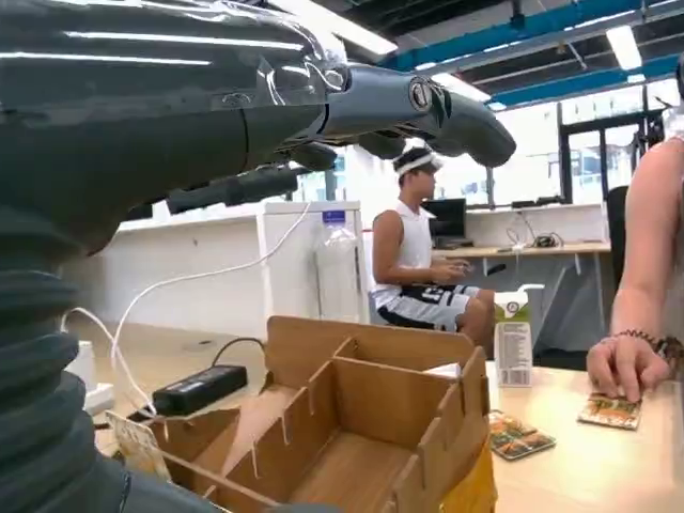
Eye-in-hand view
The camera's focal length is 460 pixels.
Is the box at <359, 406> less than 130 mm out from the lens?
no
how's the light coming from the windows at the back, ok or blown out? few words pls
Very bright, mostly blown out
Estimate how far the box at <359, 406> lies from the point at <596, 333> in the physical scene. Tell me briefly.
~1979 mm
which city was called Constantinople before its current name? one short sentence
Istanbul was formerly called Constantinople.
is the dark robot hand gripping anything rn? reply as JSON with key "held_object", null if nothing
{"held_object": null}
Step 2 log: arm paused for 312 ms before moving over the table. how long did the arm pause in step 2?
The arm paused for 312 ms in step 2.
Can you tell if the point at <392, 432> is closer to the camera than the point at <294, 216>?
yes
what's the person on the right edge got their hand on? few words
a small patterned card on the table
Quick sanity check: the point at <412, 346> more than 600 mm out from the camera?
no
